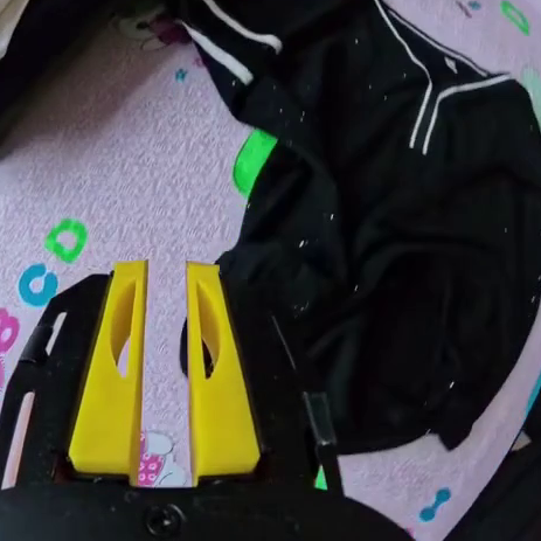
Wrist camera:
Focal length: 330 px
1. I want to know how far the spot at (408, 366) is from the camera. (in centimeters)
38.2 cm
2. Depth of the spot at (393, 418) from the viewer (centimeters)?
37.8 cm
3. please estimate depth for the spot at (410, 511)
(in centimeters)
38.0 cm
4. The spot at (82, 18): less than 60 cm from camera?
yes
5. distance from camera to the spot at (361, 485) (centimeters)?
36.5 cm
